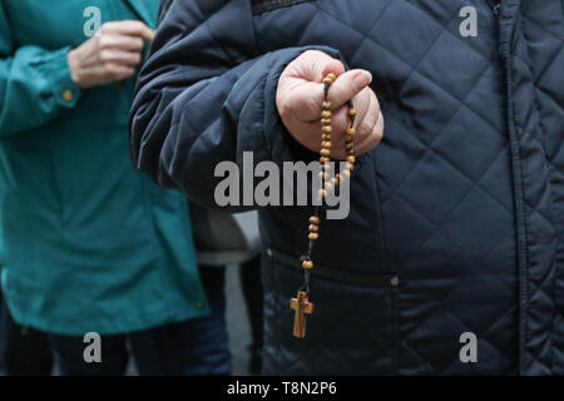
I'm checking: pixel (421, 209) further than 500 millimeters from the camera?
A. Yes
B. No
A. Yes

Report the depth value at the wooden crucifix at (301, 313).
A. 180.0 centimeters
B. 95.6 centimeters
B. 95.6 centimeters

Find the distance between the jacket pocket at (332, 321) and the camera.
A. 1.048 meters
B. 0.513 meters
A. 1.048 meters

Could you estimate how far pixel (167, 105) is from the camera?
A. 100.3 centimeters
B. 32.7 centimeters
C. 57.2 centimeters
A. 100.3 centimeters

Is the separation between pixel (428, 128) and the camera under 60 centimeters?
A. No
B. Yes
A. No

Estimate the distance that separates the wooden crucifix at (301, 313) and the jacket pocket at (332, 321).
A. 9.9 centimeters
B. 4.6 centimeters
A. 9.9 centimeters

